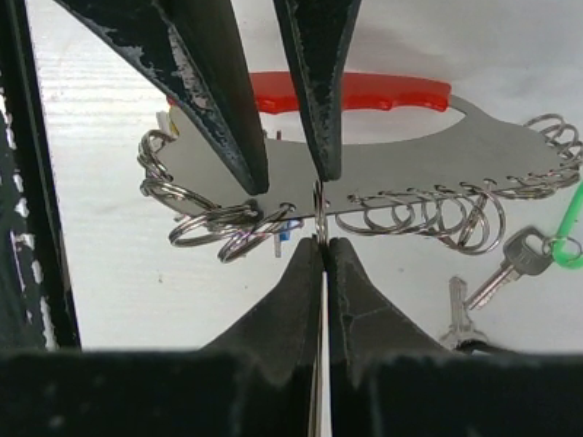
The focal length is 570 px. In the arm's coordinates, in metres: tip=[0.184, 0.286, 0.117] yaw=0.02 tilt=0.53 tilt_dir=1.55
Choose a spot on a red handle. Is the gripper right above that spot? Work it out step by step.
Red handle: pixel (357, 92)
Where the gripper would land: (323, 137)
Error right in the picture ~ 0.013 m
Error up in the picture ~ 0.021 m
Picture right, in the arm's axes = (cos(yaw), sin(yaw)) = (cos(0.02), sin(0.02)) = (1.000, 0.020)
Picture up, in the arm's axes = (-sin(yaw), cos(yaw)) = (-0.020, 1.000)
Move = error right * picture right + error up * picture up = 0.013 * (1.000, 0.020) + 0.021 * (-0.020, 1.000) = (0.013, 0.021) m
Target = tip + move = (0.184, 0.286) + (0.013, 0.021) = (0.197, 0.307) m
Length of the move = sqrt(0.013**2 + 0.021**2) = 0.025 m
Lined up (within 0.02 m)? 0.025 >= 0.02, so no
